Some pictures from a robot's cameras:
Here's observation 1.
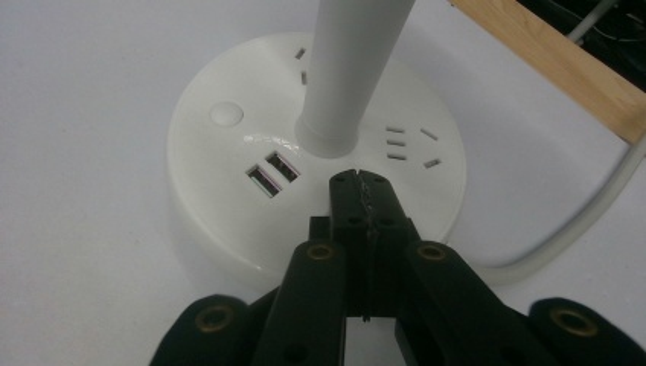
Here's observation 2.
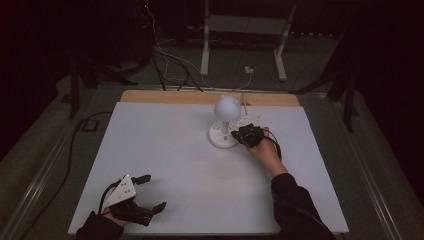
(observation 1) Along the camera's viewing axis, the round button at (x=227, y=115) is 12.3 centimeters out.
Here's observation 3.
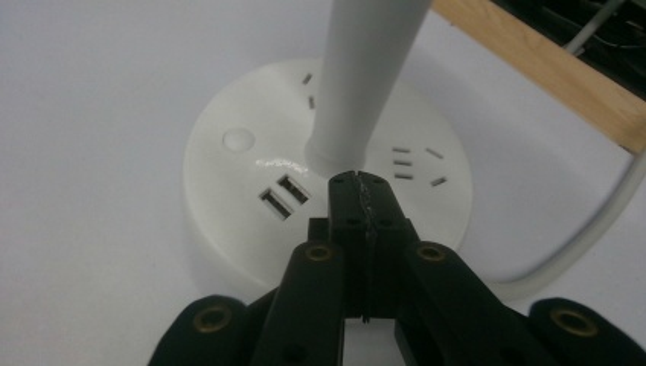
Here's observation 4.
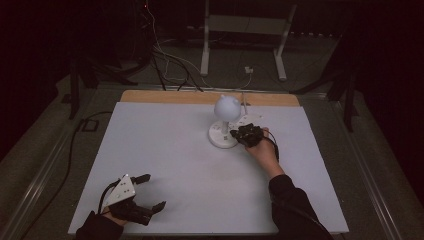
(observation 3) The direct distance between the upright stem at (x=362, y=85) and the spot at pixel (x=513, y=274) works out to 11.7 centimeters.
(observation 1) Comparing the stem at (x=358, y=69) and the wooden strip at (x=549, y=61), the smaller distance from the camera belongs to the stem.
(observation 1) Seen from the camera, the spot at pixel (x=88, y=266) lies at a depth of 11.9 centimeters.
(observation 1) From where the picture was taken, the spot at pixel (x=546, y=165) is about 17.7 centimeters away.
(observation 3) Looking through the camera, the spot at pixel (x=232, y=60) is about 19.1 centimeters away.
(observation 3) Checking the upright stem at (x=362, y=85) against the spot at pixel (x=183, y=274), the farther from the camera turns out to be the spot at pixel (x=183, y=274).
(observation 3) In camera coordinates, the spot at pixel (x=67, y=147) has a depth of 14.9 centimeters.
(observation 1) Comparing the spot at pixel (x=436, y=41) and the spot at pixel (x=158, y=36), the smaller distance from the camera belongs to the spot at pixel (x=158, y=36).
